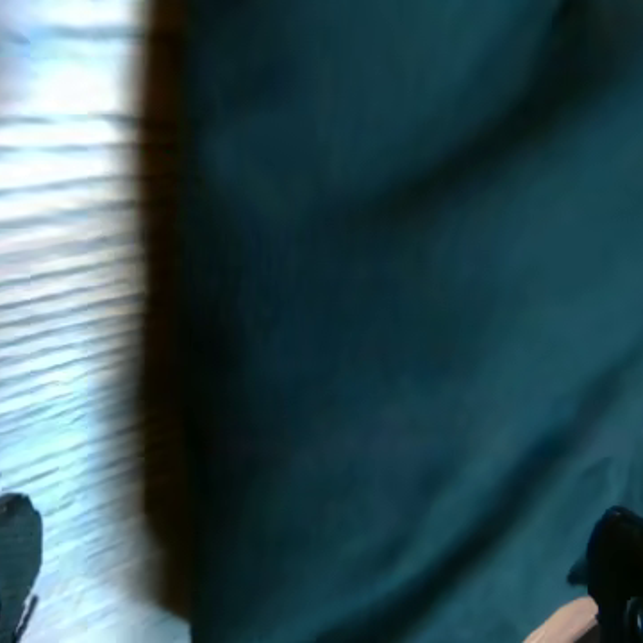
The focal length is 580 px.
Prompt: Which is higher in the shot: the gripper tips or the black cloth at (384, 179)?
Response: In the shot, the black cloth at (384, 179) appears higher than the gripper tips.

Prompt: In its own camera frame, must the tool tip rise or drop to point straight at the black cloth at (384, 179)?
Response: Needs to go up.

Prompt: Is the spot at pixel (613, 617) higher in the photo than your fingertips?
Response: No.

